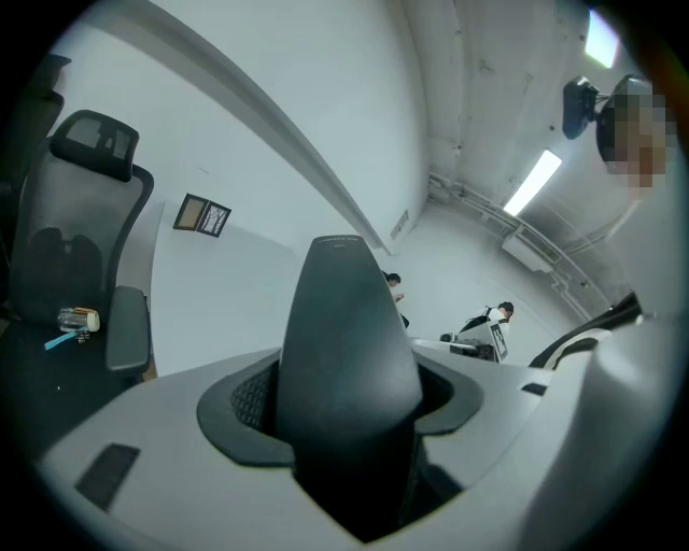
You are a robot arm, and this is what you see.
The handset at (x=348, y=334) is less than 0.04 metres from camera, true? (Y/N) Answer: N
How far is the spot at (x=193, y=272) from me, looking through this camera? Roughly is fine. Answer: About 0.4 metres
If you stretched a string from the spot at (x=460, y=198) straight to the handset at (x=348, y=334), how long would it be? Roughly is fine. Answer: About 3.2 metres
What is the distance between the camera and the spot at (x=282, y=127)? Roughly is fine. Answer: About 0.7 metres
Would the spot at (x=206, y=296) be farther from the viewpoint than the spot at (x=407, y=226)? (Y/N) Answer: N
